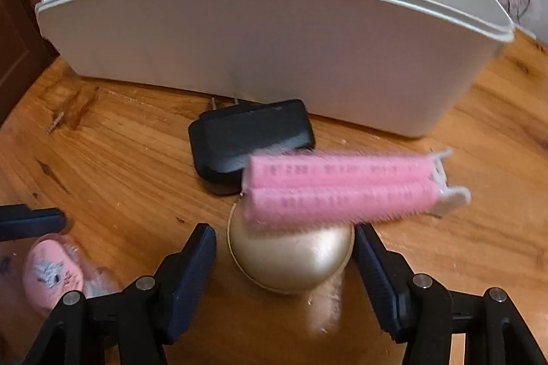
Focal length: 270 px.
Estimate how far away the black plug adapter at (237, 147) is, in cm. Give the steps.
True size ≈ 5.7 cm
Edge pixels: (193, 158), (312, 129)
Size in the image = √((312 − 193)² + (158 − 129)²) = 122 px
Distance = focal length × true size / size in the image = 270 × 5.7 / 122 = 12.6 cm
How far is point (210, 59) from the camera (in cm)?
13.4
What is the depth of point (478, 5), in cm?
10.3
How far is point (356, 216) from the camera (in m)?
0.10
